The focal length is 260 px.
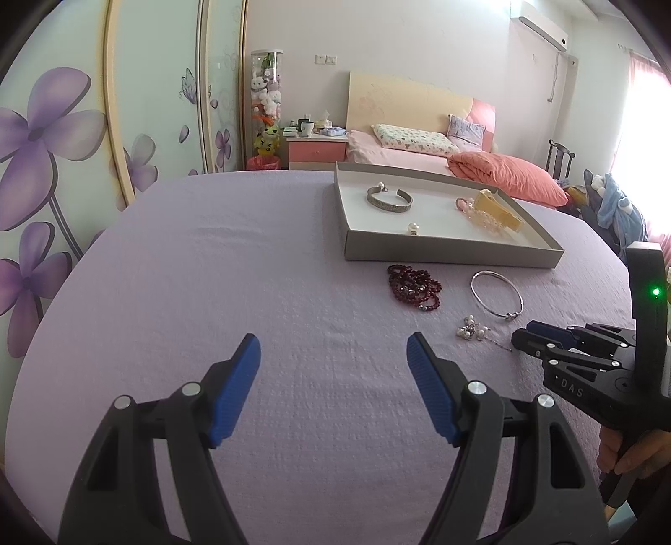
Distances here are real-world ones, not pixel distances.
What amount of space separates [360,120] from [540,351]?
219.0cm

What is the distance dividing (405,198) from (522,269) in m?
0.202

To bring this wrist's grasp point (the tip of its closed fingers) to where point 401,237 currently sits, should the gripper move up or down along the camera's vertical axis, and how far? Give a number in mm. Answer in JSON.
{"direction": "up", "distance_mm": 68}

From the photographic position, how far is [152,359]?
153 mm

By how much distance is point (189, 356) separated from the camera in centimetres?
16.2

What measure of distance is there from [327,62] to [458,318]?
2234 mm

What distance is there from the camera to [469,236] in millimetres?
313

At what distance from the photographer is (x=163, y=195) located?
0.352 m

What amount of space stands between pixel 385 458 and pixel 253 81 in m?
2.151

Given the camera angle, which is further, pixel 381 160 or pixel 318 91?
pixel 318 91

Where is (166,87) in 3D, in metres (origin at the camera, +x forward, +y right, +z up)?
(0.680, -0.693, 0.768)

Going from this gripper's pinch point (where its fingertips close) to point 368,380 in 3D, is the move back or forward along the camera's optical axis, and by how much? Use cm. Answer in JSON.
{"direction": "forward", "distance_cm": 3.3}

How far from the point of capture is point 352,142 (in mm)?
1737

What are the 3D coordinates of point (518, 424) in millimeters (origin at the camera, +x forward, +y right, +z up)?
(56, 59, -48)

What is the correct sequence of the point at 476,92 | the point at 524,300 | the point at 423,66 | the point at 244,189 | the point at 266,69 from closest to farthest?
the point at 524,300 < the point at 244,189 < the point at 266,69 < the point at 423,66 < the point at 476,92

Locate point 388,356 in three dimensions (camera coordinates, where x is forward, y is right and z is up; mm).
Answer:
(178, 39, -60)

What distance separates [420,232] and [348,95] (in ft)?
6.627

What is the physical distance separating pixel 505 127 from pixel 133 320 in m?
3.116

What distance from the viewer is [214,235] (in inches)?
10.69

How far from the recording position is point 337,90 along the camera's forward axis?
175.4 centimetres

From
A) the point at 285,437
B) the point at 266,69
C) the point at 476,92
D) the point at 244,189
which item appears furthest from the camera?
the point at 476,92

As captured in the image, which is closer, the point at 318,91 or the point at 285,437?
the point at 285,437

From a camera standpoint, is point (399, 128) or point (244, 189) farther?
point (399, 128)

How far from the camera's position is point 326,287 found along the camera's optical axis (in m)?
0.226

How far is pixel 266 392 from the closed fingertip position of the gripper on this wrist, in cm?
6.4

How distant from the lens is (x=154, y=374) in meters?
0.145

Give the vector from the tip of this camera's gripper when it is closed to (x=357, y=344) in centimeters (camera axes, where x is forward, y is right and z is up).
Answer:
(5.4, 1.7, -1.7)
